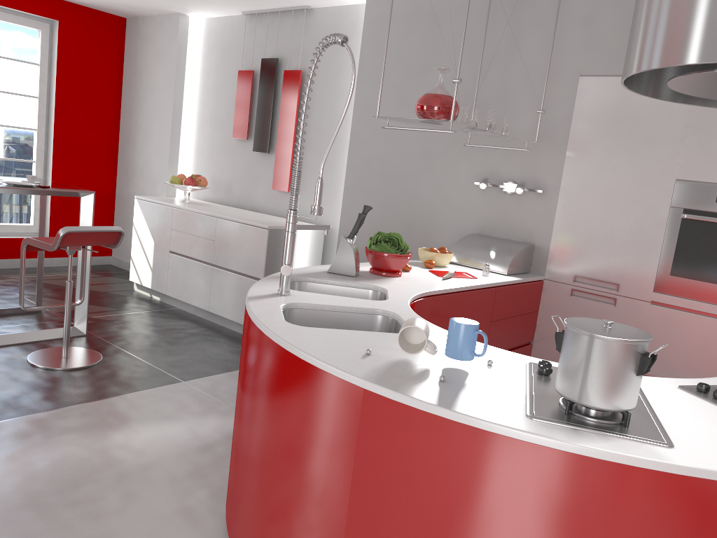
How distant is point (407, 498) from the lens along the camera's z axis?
1411 millimetres

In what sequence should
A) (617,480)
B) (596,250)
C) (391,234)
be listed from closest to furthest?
(617,480), (391,234), (596,250)

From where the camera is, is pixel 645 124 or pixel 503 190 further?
pixel 503 190

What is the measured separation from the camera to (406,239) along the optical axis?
4299 mm

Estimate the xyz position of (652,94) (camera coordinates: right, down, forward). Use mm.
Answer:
(792, -468, 1670)

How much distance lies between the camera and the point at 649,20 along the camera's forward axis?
4.41ft

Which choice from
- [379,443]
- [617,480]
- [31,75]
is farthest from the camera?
[31,75]

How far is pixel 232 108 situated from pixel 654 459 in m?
5.20

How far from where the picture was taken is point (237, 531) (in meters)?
1.98

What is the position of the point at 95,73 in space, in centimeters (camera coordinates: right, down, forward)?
(-267, -199, 631)

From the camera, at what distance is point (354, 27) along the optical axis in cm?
478

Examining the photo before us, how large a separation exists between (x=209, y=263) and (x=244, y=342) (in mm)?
3060

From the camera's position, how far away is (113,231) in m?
3.64

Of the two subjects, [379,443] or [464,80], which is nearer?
[379,443]

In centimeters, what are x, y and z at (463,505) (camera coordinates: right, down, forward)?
(23, 51, 134)

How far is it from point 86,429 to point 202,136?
3.73 meters

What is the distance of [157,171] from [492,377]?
5.30 m

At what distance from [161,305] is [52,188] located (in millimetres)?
1651

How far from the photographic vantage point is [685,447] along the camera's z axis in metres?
1.30

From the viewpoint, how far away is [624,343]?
132 centimetres

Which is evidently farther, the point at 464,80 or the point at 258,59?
the point at 258,59

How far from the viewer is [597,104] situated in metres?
3.43

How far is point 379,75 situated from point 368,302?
100 inches
